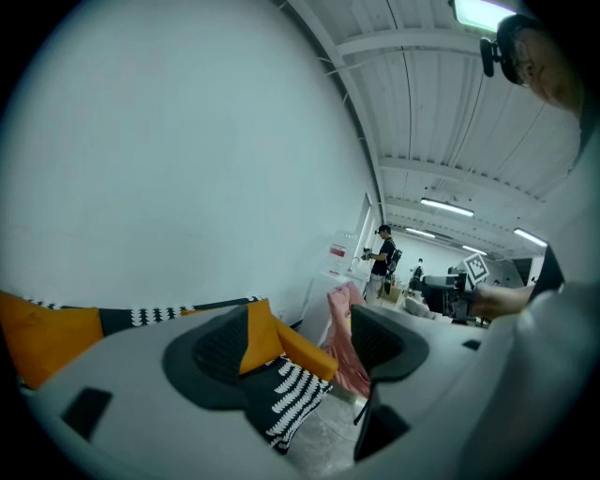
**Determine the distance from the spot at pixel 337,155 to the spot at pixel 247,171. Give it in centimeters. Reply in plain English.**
Roughly 107.4 centimetres in a straight line.

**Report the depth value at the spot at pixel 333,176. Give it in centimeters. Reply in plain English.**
Somewhere near 135.0 centimetres.

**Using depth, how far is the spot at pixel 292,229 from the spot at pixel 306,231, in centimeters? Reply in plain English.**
Around 18.3 centimetres, point to point.

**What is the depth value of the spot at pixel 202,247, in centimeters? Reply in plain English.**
The camera is 58.6 centimetres from the spot at pixel 202,247.

